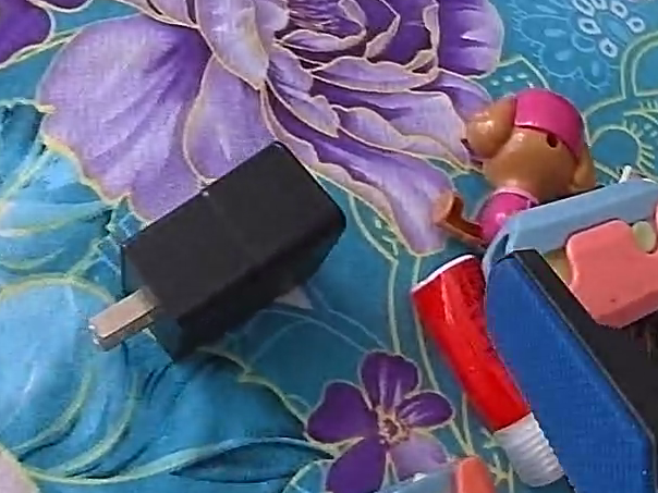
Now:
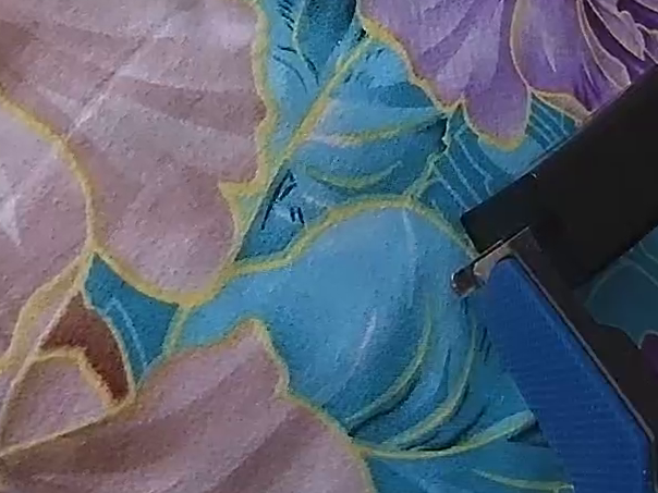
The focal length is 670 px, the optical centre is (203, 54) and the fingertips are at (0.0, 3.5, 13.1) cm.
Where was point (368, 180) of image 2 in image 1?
[36, 262]
